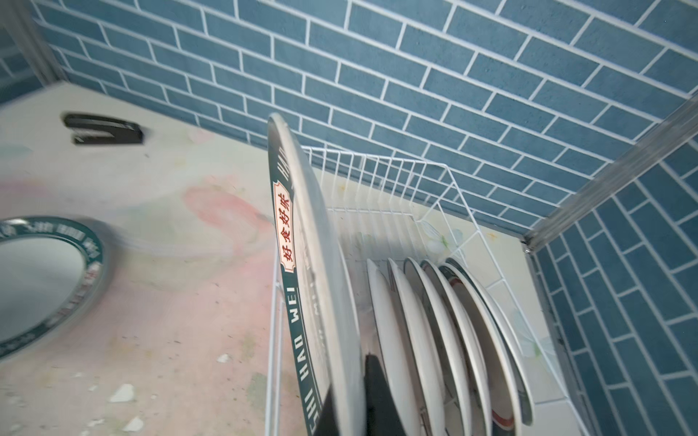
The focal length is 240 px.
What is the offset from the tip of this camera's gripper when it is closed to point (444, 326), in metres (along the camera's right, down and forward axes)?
(0.086, 0.037, 0.140)

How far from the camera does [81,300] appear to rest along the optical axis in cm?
29.4

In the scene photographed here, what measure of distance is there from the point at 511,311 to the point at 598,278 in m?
0.190

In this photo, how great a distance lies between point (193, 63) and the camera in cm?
49.9

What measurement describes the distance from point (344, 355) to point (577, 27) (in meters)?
0.549

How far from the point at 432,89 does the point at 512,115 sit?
0.522ft

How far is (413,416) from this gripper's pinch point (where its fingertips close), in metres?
0.152

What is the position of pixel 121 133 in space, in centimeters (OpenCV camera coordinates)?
(-44.5, -17.0, 46.8)

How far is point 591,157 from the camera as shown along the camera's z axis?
0.495m

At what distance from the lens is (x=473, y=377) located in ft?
0.733

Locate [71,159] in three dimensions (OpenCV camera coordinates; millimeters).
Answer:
(-501, -116, 434)

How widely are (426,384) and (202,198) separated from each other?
17.96 inches

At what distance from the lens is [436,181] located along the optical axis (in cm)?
59.6

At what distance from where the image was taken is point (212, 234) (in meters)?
0.417

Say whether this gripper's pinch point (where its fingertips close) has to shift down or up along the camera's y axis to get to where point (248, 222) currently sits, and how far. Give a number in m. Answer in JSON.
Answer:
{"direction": "up", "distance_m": 0.061}

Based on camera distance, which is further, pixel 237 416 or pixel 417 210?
pixel 417 210

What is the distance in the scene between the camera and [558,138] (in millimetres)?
481

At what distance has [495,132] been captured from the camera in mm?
493

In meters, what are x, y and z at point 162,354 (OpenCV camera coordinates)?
(-0.242, 0.147, 0.307)

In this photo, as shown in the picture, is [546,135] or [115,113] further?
[115,113]

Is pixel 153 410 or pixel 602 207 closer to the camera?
pixel 153 410

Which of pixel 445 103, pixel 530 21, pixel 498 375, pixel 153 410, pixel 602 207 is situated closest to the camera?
pixel 498 375

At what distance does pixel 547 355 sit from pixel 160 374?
607 mm

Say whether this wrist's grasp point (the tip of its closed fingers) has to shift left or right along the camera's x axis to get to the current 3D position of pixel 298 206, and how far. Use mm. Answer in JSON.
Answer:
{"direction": "left", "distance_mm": 17}

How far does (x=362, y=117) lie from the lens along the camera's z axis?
1.695ft

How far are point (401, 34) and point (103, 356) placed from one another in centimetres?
59.3

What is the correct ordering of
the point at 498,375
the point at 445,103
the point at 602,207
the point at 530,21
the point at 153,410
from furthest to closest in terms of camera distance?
1. the point at 602,207
2. the point at 445,103
3. the point at 530,21
4. the point at 153,410
5. the point at 498,375
